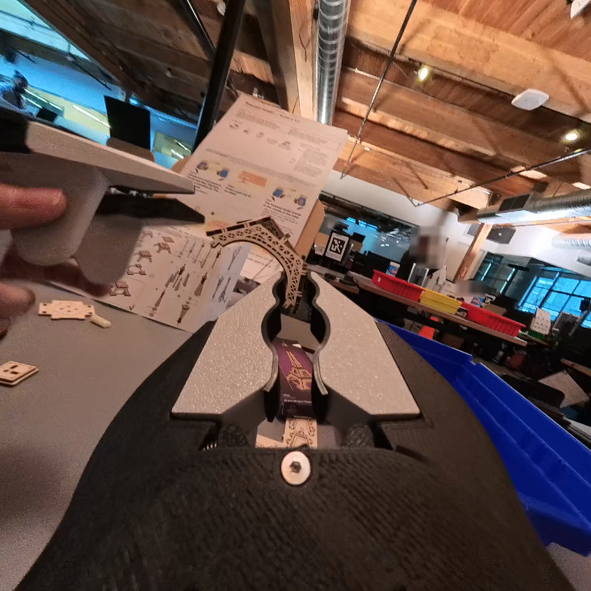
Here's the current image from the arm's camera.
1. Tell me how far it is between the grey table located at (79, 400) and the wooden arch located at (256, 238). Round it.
23 cm
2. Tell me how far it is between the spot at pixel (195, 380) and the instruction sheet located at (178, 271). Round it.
40 cm
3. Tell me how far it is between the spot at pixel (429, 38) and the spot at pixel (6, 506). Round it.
389 cm
